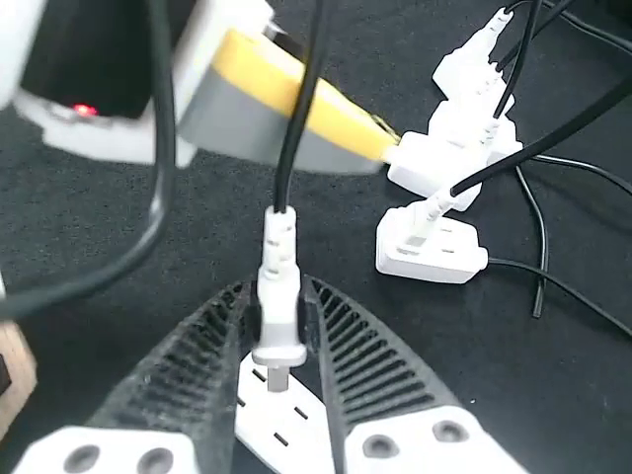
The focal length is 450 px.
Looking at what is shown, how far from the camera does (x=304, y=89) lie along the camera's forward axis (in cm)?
9.4

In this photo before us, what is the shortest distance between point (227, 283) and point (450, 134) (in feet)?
0.497

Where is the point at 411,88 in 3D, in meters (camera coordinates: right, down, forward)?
(0.066, -0.093, 0.296)

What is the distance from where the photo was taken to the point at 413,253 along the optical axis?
0.212 metres

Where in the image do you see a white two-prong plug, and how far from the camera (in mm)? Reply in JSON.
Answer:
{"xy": [277, 297], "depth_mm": 120}

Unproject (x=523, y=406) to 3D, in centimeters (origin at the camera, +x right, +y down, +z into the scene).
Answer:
(9.8, 8.1, 20.7)

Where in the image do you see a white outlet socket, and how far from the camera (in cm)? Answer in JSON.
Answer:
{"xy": [281, 420], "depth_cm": 18.4}

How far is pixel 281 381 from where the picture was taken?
5.01 inches

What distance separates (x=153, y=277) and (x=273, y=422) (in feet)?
0.272

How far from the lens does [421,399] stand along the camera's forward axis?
0.086 meters

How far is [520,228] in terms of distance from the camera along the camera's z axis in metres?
0.256

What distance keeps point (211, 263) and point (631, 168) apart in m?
0.277

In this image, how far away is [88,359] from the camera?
0.185 meters

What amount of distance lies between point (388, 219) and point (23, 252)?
0.555 ft

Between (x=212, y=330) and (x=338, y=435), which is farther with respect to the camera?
(x=212, y=330)

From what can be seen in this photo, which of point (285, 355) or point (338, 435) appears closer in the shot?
point (338, 435)

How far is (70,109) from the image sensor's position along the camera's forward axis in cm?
8.2

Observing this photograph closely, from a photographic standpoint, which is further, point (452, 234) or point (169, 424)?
point (452, 234)

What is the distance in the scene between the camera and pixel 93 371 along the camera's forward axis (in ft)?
0.599
